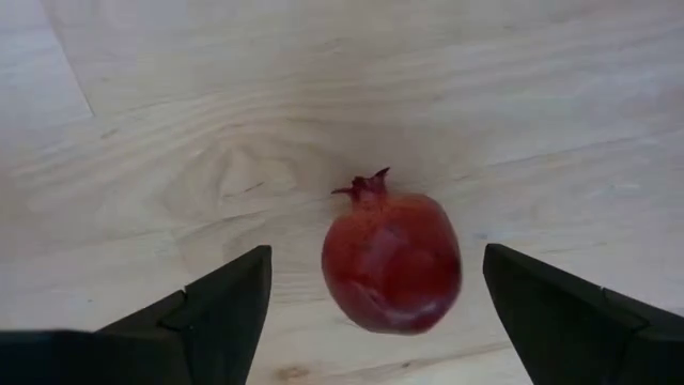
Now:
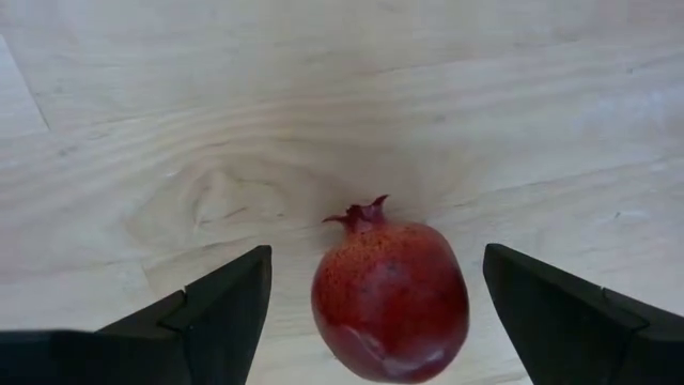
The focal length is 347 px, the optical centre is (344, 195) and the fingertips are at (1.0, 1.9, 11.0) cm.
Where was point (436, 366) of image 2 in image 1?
[431, 317]
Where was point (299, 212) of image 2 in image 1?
[311, 185]
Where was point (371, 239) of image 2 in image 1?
[374, 208]
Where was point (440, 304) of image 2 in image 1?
[436, 265]
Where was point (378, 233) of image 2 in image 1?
[381, 203]
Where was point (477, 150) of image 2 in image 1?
[472, 126]
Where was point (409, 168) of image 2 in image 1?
[411, 143]
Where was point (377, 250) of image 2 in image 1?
[380, 219]
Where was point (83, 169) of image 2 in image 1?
[122, 150]
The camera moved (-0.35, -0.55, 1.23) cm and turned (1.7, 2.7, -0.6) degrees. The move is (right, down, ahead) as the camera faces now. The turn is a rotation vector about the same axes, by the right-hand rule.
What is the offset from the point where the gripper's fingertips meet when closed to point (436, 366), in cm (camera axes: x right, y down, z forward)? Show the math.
Match in image 1: (431, 317)
Lens distortion: small
With the camera's turn undone = (431, 317) rotated by (-1.7, -2.7, 0.6) degrees = (413, 328)
Parallax in y = 328 - 366 = -38 px
Pixels from centre = 328 - 195 = 133 px
Depth = (focal length × move down - pixels from centre × move ahead) / parallax = (347 × (-0.55) - 133 × 1.23) / (-38) = (-190.85 - 163.59) / (-38) = -354.44 / (-38) = 9.3 cm
Right of the camera = (x - centre x) × depth / focal length = (436 - 344) × 9.3 / 347 = 2.5 cm
Down from the camera = (y - centre y) × depth / focal length = (366 - 195) × 9.3 / 347 = 4.6 cm
Offset = (right, down, depth) - fingertips = (2.5, 4.6, 9.3) - (1.0, 1.9, 11.0) = (1.5, 2.7, -1.7) cm
If I closed now, would that point be between the fingertips? no
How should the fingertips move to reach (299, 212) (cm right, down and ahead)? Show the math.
Match in image 1: (311, 185)
Lens distortion: small
With the camera's turn undone = (311, 185) rotated by (-1.7, -2.7, 0.6) degrees = (294, 195)
Parallax in y = 195 - 212 = -17 px
Pixels from centre = 195 - 195 = 0 px
Depth = (focal length × move down - pixels from centre × move ahead) / parallax = (347 × (-0.55) - 0 × 1.23) / (-17) = (-190.85 - 0) / (-17) = -190.85 / (-17) = 11.2 cm
Right of the camera = (x - centre x) × depth / focal length = (299 - 344) × 11.2 / 347 = -1.5 cm
Down from the camera = (y - centre y) × depth / focal length = (212 - 195) × 11.2 / 347 = 0.5 cm
Offset = (right, down, depth) - fingertips = (-1.5, 0.5, 11.2) - (1.0, 1.9, 11.0) = (-2.5, -1.4, 0.2) cm
If I closed now, would that point be between the fingertips? maybe
